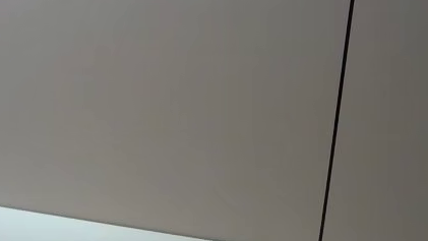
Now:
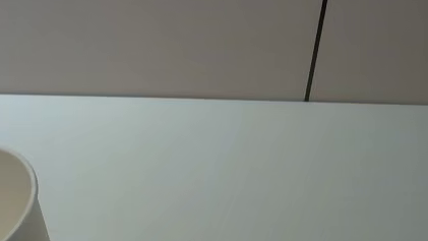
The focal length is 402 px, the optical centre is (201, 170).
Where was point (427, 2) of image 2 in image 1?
[399, 196]
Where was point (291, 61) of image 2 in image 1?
[305, 225]
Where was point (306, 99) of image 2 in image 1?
out of view
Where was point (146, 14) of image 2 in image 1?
[207, 184]
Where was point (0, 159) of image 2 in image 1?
out of view
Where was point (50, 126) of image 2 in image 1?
out of view
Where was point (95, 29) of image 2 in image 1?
[172, 189]
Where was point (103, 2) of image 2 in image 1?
[180, 173]
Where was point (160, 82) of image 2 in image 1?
[211, 229]
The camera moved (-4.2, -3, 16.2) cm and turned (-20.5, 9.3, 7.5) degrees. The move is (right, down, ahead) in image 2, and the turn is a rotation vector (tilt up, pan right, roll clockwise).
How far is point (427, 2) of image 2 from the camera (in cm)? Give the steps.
Same point in image 1: (399, 196)
Lens distortion: small
Corrected for the turn = (399, 196) rotated by (20.5, -9.3, -7.5) degrees = (323, 30)
Disparity in x = 323 - 427 = -104 px
Pixels from centre = 323 - 201 = 122 px
Depth = (focal length · move right - pixels from centre · move ahead) / disparity = (402 · (-4.2) - 122 · 16.2) / (-104) = (-1688.4 - 1976.4) / (-104) = -3664.8 / (-104) = 35.2 cm
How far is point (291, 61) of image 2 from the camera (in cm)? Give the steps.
Same point in image 1: (305, 225)
Lens distortion: small
Corrected for the turn = (305, 225) rotated by (20.5, -9.3, -7.5) degrees = (235, 70)
Disparity in x = 235 - 291 = -56 px
Pixels from centre = 235 - 201 = 34 px
Depth = (focal length · move right - pixels from centre · move ahead) / disparity = (402 · (-4.2) - 34 · 16.2) / (-56) = (-1688.4 - 550.8) / (-56) = -2239.2 / (-56) = 40.0 cm
